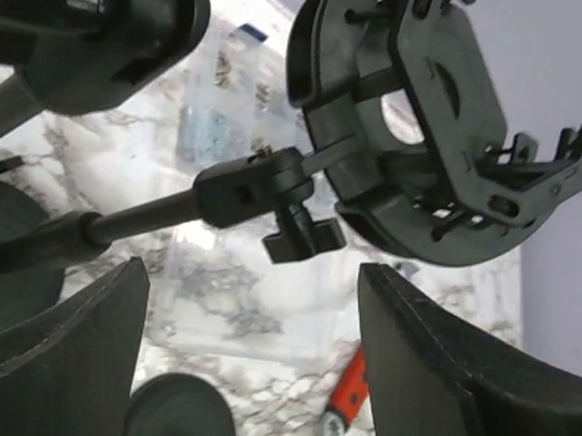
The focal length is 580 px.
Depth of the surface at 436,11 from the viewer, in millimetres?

157 mm

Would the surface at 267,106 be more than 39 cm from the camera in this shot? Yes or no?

yes

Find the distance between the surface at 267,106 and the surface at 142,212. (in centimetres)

35.5 cm

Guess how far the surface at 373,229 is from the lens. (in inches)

7.0 in

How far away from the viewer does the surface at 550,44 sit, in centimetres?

63.4 cm

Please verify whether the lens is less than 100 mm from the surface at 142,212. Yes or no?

no

